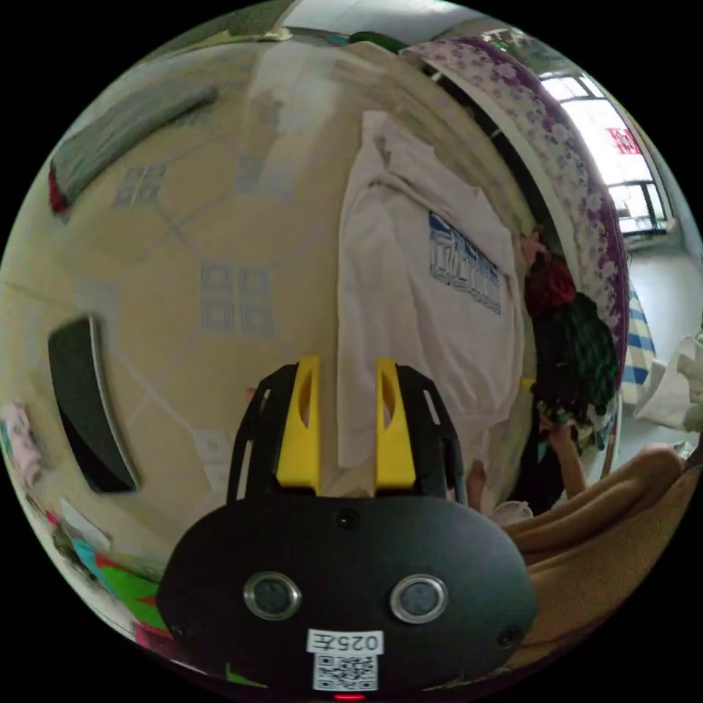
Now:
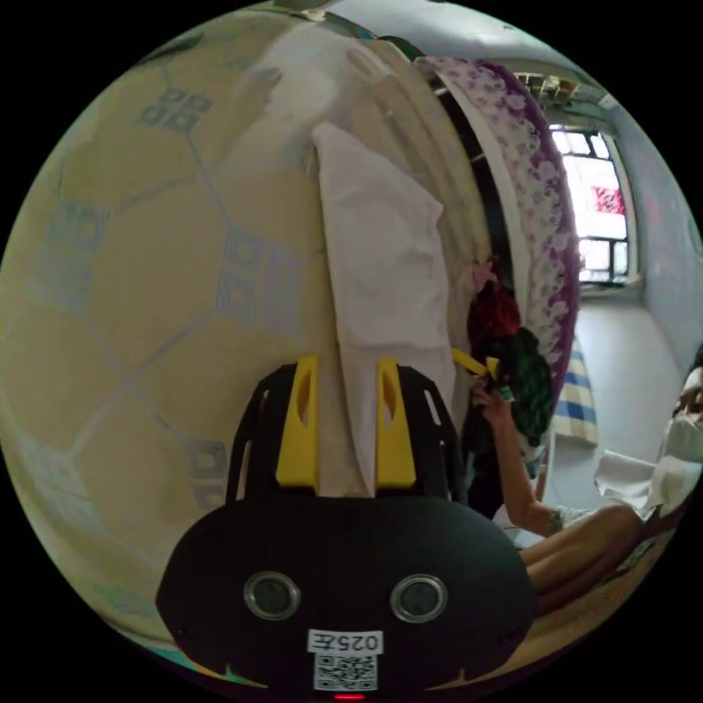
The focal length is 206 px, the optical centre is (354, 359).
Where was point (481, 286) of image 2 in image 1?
[532, 259]
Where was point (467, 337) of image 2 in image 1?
[527, 312]
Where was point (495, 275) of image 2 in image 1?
[543, 245]
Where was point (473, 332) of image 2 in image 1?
[532, 306]
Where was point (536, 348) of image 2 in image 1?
[595, 312]
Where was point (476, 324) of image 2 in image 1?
[533, 298]
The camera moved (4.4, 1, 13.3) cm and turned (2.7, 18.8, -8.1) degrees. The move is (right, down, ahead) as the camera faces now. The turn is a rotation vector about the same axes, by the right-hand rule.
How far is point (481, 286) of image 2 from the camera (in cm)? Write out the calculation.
In image 1: (532, 259)
Lens distortion: too large to triangulate
Depth by eye ≈ 81.5 cm
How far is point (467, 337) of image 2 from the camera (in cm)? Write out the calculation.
In image 1: (527, 312)
Lens distortion: too large to triangulate
Depth by eye ≈ 67.0 cm
